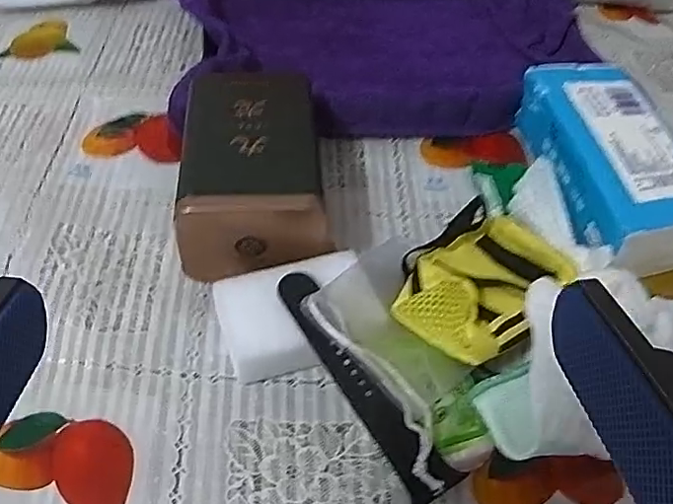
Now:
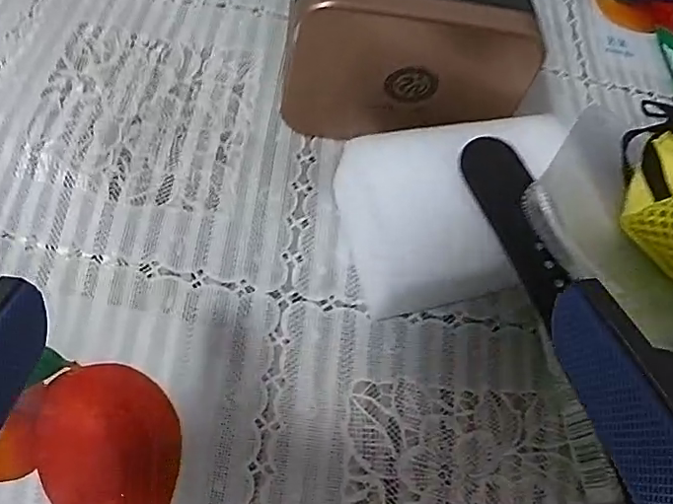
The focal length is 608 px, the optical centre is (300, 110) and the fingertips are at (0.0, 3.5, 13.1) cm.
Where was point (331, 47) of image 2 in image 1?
[197, 233]
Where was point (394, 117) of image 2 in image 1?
[246, 265]
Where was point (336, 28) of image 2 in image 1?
[196, 223]
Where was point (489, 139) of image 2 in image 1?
[296, 273]
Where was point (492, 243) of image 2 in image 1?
[302, 336]
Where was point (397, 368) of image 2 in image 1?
[258, 412]
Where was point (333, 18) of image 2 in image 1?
[193, 218]
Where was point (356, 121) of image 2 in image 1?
[226, 269]
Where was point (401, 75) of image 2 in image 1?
[242, 242]
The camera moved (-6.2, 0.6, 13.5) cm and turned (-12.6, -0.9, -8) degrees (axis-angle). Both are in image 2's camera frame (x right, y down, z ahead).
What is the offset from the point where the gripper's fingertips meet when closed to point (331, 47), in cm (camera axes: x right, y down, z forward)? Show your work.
Match in image 1: (197, 233)
Lens distortion: small
With the camera's turn undone = (197, 233) rotated by (12.6, 0.9, 8) degrees = (202, 83)
Shift in x = 202 - 331 = -129 px
Pixels from centre = 202 - 300 = -98 px
Depth = (focal length * move right - pixels from centre * move ahead) / shift = (608 * (-6.2) - (-98) * 13.5) / (-129) = (-3769.6 - (-1323)) / (-129) = -2446.6 / (-129) = 19.0 cm
Right of the camera = (x - centre x) * depth / focal length = (331 - 300) * 19.0 / 608 = 1.0 cm
Down from the camera = (y - centre y) * depth / focal length = (47 - 110) * 19.0 / 608 = -2.0 cm
Offset = (right, down, depth) - fingertips = (1.0, -2.0, 19.0) - (0.0, 3.5, 13.1) = (1.0, -5.5, 5.9) cm
Between the fingers? no
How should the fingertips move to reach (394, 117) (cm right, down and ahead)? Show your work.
Match in image 1: (246, 265)
Lens distortion: small
With the camera's turn undone = (246, 265) rotated by (12.6, 0.9, 8) degrees = (246, 120)
Shift in x = 246 - 394 = -148 px
Pixels from centre = 246 - 300 = -54 px
Depth = (focal length * move right - pixels from centre * move ahead) / shift = (608 * (-6.2) - (-54) * 13.5) / (-148) = (-3769.6 - (-729)) / (-148) = -3040.6 / (-148) = 20.5 cm
Right of the camera = (x - centre x) * depth / focal length = (394 - 300) * 20.5 / 608 = 3.2 cm
Down from the camera = (y - centre y) * depth / focal length = (117 - 110) * 20.5 / 608 = 0.2 cm
Offset = (right, down, depth) - fingertips = (3.2, 0.2, 20.5) - (0.0, 3.5, 13.1) = (3.2, -3.3, 7.4) cm
Between the fingers? no
